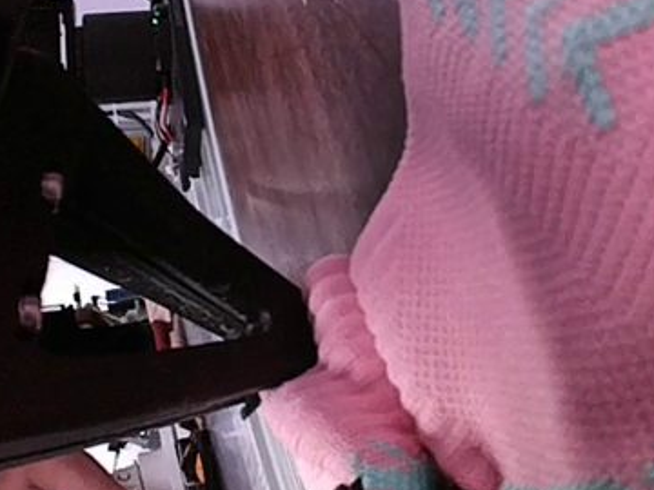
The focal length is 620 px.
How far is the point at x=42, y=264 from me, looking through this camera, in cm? It's 8.3cm away.
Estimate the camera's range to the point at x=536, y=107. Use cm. 6.3cm.
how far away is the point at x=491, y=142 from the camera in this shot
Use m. Close to 0.073m.
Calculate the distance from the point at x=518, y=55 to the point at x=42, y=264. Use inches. 2.7in
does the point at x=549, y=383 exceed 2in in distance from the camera yes
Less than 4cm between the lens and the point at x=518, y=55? no
